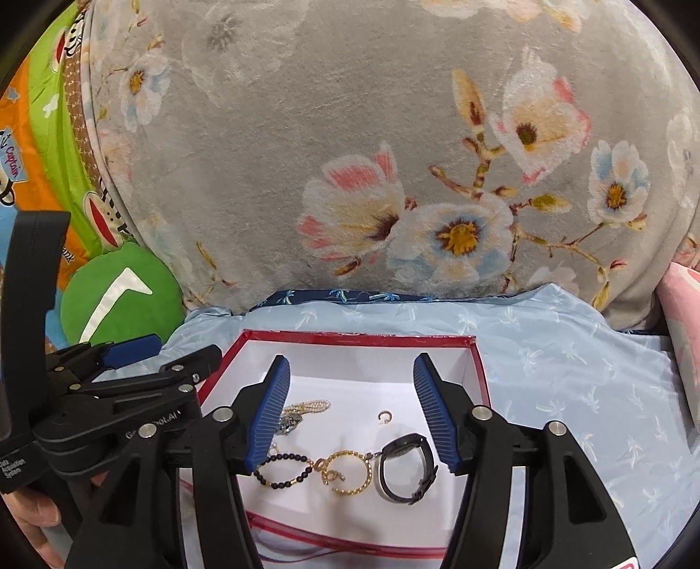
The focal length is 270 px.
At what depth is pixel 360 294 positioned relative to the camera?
48.9 cm

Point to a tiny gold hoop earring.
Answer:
(384, 417)

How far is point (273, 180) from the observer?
1.240 ft

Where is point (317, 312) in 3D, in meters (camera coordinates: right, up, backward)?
(-0.059, -0.031, -0.465)

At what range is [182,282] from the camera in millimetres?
576

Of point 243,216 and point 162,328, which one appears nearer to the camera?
point 243,216

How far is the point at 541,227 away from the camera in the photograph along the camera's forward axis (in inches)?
13.93

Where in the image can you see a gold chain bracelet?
[350, 473]

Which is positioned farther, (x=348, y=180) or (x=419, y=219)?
(x=419, y=219)

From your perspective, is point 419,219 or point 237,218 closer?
point 419,219

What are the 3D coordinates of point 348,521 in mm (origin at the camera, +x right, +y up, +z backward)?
(-3, -240, -212)

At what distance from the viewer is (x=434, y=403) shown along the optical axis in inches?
3.55

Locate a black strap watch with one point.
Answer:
[407,466]

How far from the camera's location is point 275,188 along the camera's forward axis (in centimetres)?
38.6

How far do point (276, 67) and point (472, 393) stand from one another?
49.3cm

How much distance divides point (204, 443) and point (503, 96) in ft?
1.396

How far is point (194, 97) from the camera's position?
0.288m

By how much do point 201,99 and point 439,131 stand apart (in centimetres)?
36.1

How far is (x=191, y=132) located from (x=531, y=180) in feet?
1.764

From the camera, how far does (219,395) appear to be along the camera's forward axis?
1.038 ft
